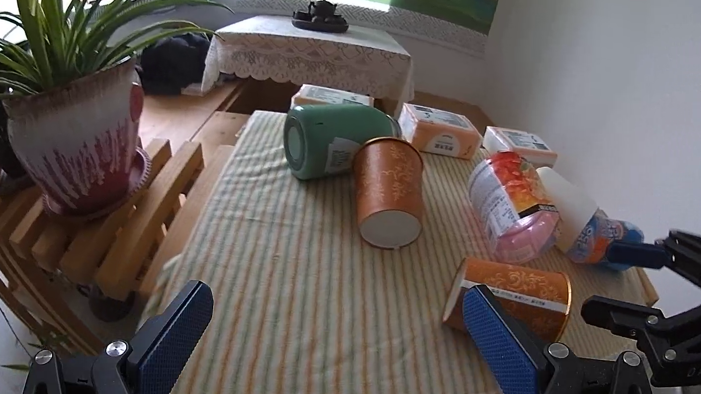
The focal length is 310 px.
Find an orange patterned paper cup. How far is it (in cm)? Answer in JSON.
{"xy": [387, 167], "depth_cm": 26.7}
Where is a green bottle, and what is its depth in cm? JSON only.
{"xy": [324, 136], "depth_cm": 29.1}
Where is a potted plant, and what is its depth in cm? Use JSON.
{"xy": [90, 111], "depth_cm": 18.5}
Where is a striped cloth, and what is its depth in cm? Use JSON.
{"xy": [327, 348], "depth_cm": 18.9}
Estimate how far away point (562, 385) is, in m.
0.047
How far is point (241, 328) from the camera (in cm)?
18.8
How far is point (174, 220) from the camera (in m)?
0.282
